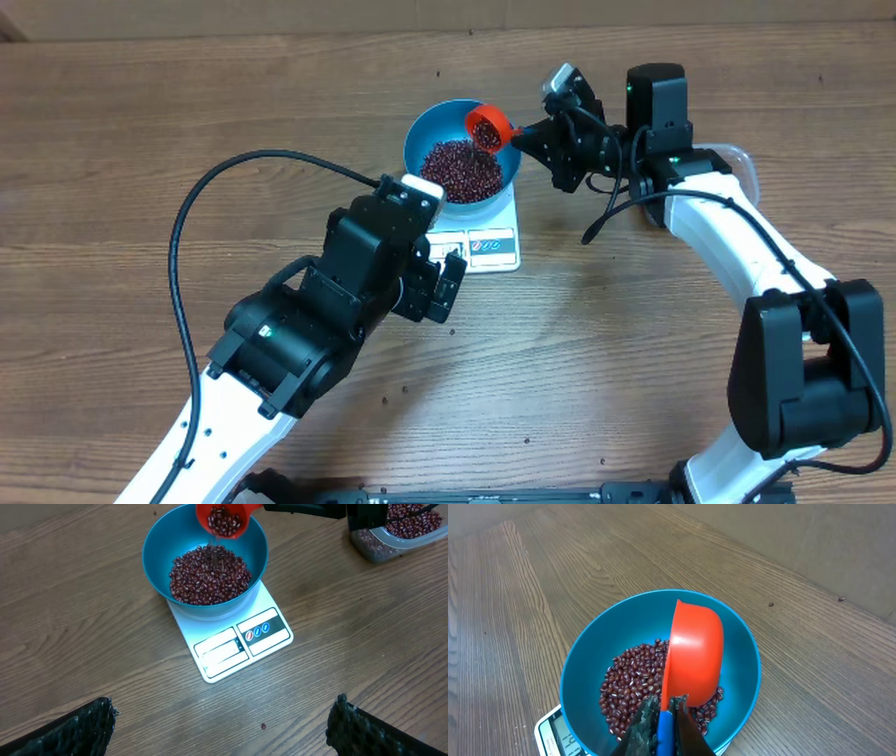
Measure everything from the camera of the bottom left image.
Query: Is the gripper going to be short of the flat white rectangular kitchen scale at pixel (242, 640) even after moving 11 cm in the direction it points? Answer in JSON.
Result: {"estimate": true}
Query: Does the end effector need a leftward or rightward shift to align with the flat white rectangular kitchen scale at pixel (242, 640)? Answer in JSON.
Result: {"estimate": "right"}
